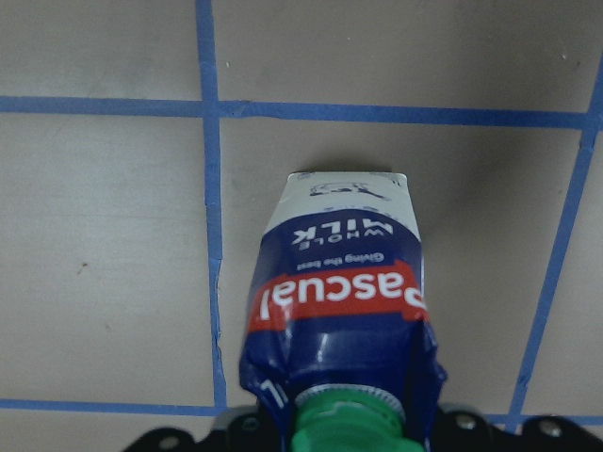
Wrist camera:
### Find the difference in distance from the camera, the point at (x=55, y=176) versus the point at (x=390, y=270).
14.6 centimeters

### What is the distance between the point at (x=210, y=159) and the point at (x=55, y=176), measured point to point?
10.3 centimeters

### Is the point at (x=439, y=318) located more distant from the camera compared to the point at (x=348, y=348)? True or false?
true

